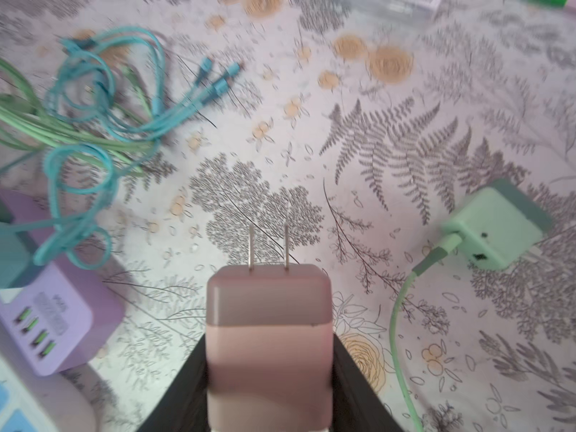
**Question:** Out of the surface at (327, 335) and the surface at (490, 150), which one is the farther away?
**Answer:** surface at (490, 150)

**Question:** Out of the surface at (375, 14) and the surface at (243, 261), which one is the farther away?
**Answer:** surface at (375, 14)

**Question:** Out of the surface at (457, 220) and the surface at (198, 416), which one is the farther away?
**Answer:** surface at (457, 220)

**Question:** Let me know whether the surface at (304, 283) is farther from the camera than 100 millimeters.
**Answer:** no

